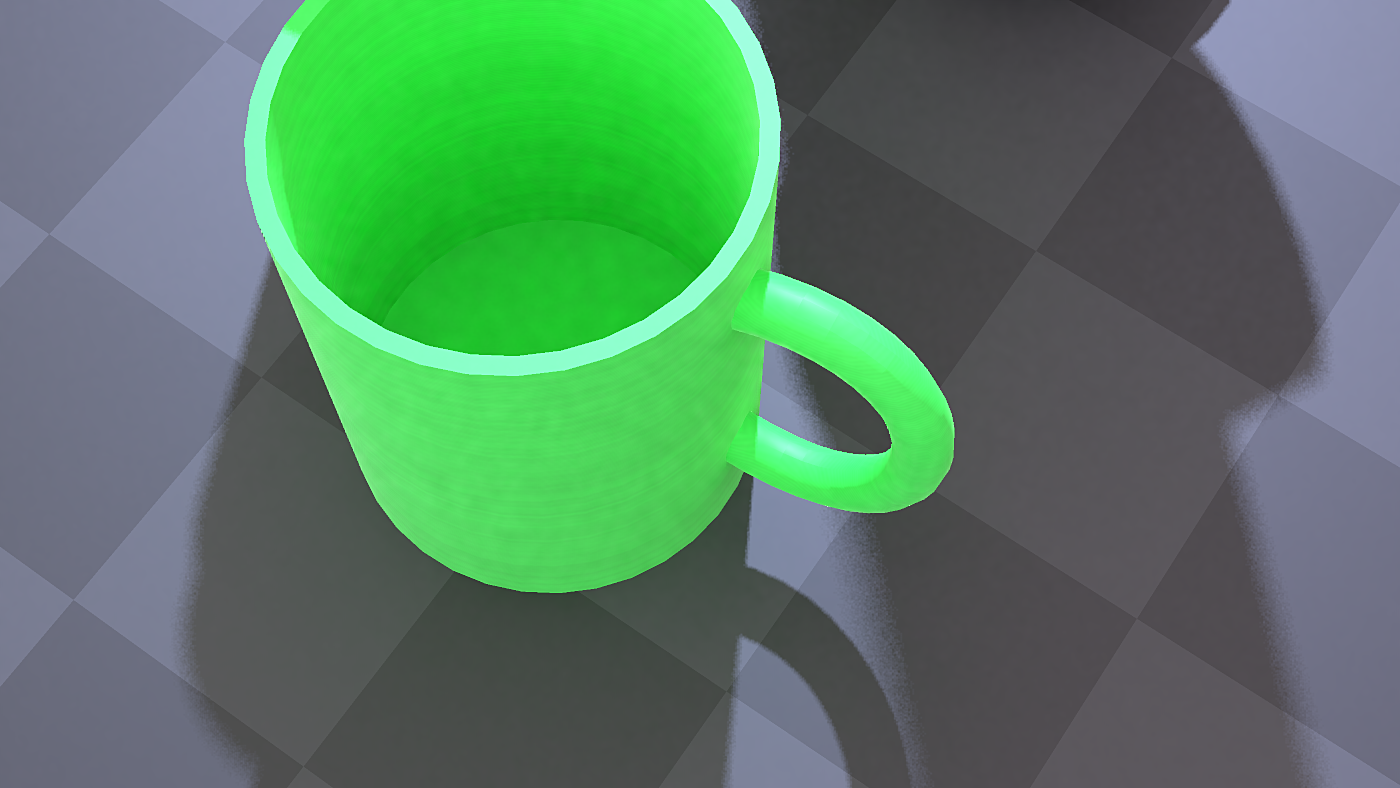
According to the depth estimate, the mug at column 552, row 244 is 39.8 centimetres from the camera.
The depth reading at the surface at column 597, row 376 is 28.9 centimetres.
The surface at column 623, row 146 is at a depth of 36.8 centimetres.
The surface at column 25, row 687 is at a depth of 36.8 centimetres.
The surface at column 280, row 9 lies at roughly 42.4 centimetres from the camera.
